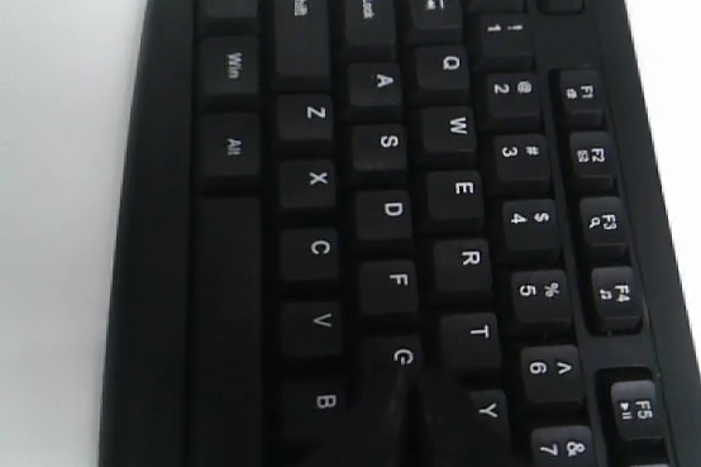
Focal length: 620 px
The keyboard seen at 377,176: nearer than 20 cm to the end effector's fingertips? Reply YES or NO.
YES.
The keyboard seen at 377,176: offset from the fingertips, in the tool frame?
0.8 cm to the left / 3.8 cm up / 5.9 cm forward.
